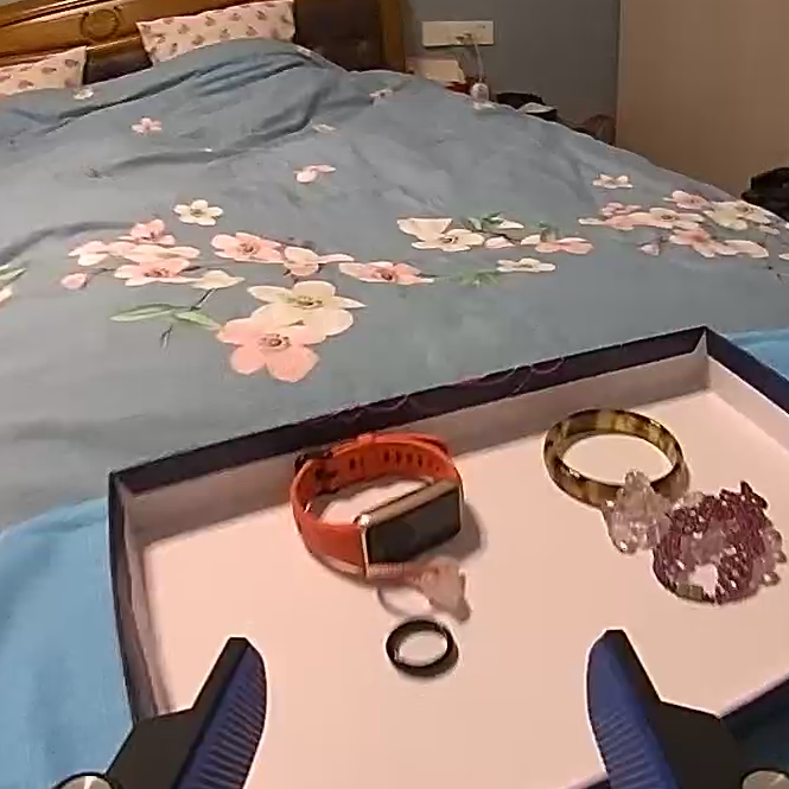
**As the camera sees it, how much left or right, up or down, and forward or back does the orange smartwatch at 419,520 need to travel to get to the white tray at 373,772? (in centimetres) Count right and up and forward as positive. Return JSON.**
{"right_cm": -1.3, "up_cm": -7.1, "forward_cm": -6.3}

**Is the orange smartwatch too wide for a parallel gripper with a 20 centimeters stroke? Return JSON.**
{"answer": false}

